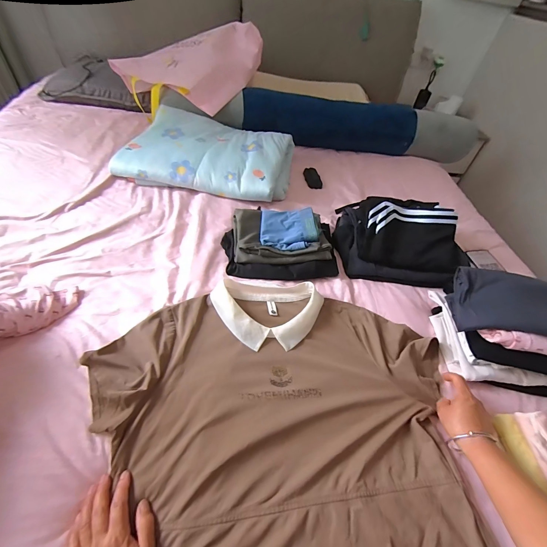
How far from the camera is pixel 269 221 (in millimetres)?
762

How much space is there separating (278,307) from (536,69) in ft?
6.465

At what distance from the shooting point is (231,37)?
112.8cm

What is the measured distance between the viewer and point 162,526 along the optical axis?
1.326ft

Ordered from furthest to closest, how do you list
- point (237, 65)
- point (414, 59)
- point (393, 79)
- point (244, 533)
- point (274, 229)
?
point (414, 59) → point (393, 79) → point (237, 65) → point (274, 229) → point (244, 533)

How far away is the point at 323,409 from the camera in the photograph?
507 millimetres

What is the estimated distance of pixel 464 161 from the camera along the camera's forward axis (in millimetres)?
1795

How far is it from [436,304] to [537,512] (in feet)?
1.417

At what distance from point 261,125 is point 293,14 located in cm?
73.1

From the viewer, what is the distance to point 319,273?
28.40 inches

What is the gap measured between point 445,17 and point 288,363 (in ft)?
7.457

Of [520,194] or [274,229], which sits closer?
[274,229]

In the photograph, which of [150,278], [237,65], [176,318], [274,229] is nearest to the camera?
[176,318]

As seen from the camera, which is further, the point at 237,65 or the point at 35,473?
the point at 237,65

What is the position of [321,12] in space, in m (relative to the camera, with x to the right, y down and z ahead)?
(0.225, -1.234, 1.381)

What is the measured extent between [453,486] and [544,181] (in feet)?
6.213

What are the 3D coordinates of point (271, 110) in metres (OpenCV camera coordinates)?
(-0.008, -0.636, 1.139)

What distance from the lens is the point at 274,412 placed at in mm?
494

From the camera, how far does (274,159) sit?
2.926ft

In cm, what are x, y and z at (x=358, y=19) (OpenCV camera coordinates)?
(40.6, -121.0, 138.7)

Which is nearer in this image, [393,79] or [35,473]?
[35,473]

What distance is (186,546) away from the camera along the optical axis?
0.388 meters

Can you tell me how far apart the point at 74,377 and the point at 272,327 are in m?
0.363
